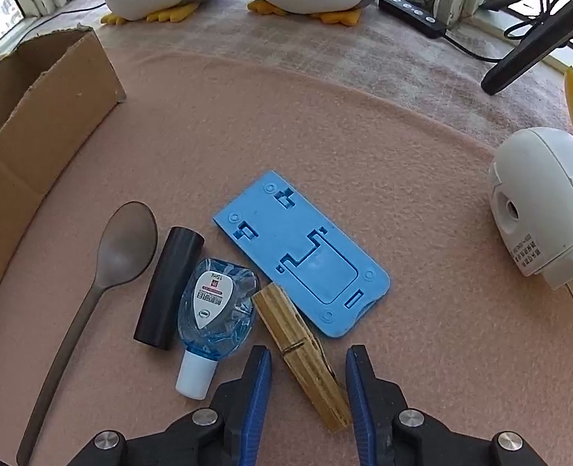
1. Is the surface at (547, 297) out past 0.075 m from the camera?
yes
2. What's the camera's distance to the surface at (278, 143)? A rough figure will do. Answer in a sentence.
From the viewpoint of this photo, the surface at (278, 143) is 0.17 m away.
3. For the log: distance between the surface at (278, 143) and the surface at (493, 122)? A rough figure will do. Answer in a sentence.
Measured point to point, the surface at (278, 143) and the surface at (493, 122) are 0.14 m apart.
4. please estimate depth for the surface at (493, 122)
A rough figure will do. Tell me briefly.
The surface at (493, 122) sits 0.18 m from the camera.
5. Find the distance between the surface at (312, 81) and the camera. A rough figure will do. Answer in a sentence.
Measured from the camera, the surface at (312, 81) is 0.20 m away.
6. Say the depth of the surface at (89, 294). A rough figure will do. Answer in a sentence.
From the viewpoint of this photo, the surface at (89, 294) is 0.14 m away.
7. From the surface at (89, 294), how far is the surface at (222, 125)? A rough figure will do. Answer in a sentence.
The actual distance between the surface at (89, 294) and the surface at (222, 125) is close to 0.12 m.
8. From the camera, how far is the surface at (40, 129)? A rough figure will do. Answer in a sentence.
The surface at (40, 129) has a depth from the camera of 0.15 m.
